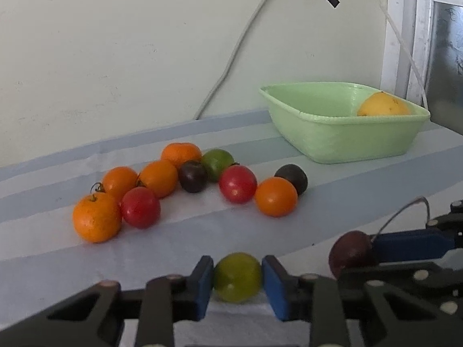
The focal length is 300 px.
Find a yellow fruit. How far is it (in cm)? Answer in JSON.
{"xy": [382, 105], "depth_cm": 28.4}
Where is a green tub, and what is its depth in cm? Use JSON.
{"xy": [345, 130], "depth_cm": 25.8}
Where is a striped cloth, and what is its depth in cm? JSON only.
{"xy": [13, 259], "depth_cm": 17.4}
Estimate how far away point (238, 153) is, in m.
0.317
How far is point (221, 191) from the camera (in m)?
0.230
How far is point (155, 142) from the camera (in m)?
0.363
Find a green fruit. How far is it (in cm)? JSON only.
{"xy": [237, 278], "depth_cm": 13.9}
